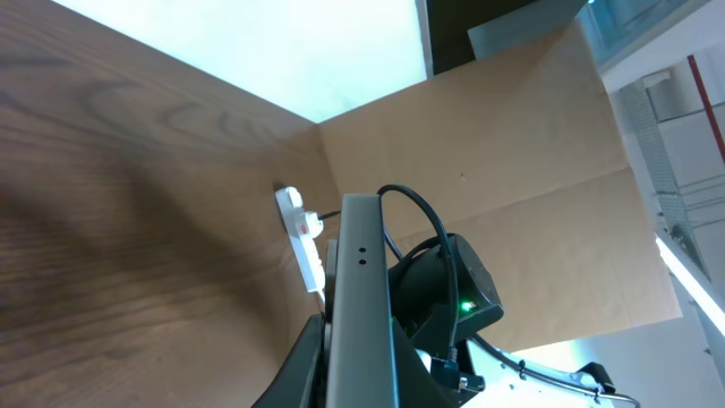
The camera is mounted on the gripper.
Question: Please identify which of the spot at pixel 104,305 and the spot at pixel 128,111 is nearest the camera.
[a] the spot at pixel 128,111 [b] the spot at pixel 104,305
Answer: [b] the spot at pixel 104,305

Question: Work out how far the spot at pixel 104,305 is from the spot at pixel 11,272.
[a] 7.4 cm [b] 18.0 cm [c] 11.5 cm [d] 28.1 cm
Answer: [a] 7.4 cm

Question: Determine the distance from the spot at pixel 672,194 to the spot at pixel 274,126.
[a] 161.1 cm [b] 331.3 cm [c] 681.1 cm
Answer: [b] 331.3 cm

